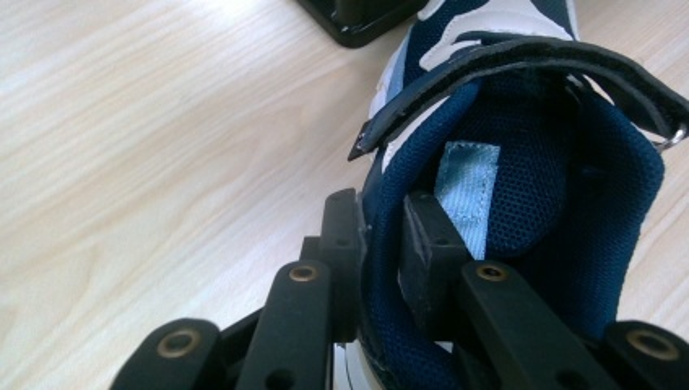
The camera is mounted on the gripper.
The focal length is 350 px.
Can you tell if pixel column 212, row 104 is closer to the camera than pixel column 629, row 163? No
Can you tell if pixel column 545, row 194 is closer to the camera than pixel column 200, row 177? Yes
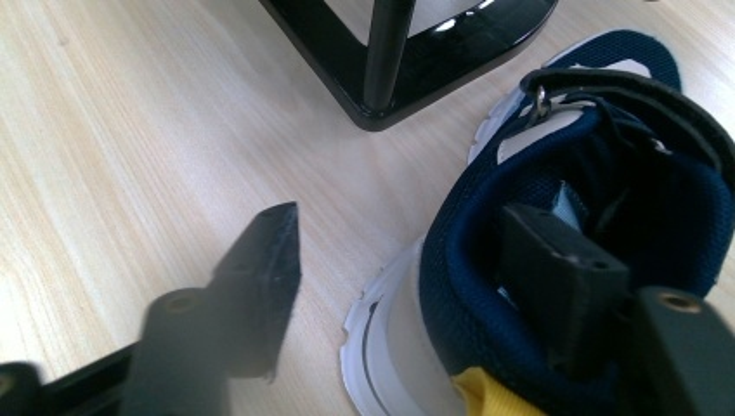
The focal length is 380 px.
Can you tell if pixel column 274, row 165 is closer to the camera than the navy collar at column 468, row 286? No
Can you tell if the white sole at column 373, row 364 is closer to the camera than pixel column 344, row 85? Yes
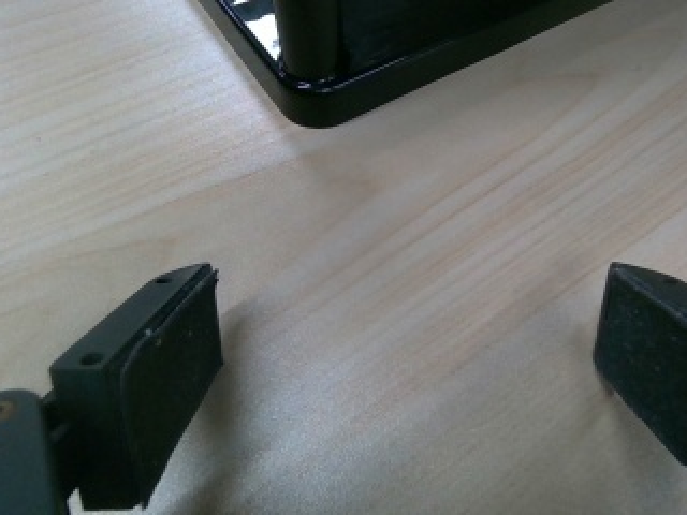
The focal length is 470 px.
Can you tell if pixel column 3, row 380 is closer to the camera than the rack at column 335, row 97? Yes
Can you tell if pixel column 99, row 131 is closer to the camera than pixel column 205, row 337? No
